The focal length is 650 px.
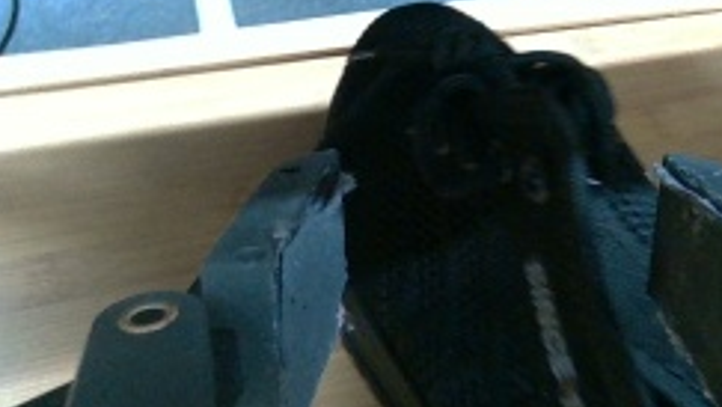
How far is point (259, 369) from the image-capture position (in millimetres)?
76

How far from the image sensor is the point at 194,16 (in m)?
1.33

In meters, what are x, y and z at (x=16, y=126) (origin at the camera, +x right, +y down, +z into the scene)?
(-0.133, -0.031, 0.266)

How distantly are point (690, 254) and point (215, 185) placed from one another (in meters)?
0.19

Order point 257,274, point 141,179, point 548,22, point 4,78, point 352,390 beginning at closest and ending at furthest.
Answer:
1. point 257,274
2. point 352,390
3. point 141,179
4. point 4,78
5. point 548,22

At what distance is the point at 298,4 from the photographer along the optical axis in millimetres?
1378

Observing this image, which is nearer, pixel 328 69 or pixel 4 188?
pixel 4 188

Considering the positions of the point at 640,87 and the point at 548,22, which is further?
the point at 548,22

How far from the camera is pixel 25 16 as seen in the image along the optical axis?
1302 millimetres

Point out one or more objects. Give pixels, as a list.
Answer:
- black shoe (506,256)

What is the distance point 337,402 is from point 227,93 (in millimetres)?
144

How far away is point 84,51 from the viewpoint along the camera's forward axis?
29.1 cm

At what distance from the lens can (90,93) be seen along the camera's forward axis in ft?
0.91

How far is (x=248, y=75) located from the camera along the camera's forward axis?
0.29m

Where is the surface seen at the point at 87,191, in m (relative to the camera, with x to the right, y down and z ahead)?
(-0.098, -0.005, 0.248)

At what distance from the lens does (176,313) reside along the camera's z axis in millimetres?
70

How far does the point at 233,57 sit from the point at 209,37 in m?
0.02

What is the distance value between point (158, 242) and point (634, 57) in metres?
0.24
